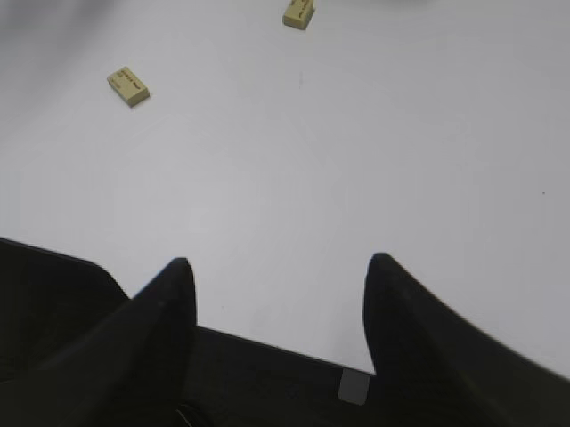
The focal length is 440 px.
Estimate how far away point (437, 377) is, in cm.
7.3
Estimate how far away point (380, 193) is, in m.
0.354
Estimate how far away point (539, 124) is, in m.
0.389
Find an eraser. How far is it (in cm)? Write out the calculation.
Position in the image: (127, 84)
Opposite edges: (115, 72), (141, 100)
Size in the image = √((141 - 115)² + (100 - 72)²) = 38 px
Actual size ≈ 3.4 cm
Distance from the camera = focal length · actual size / size in the image = 440 · 3.4 / 38 = 39.4 cm
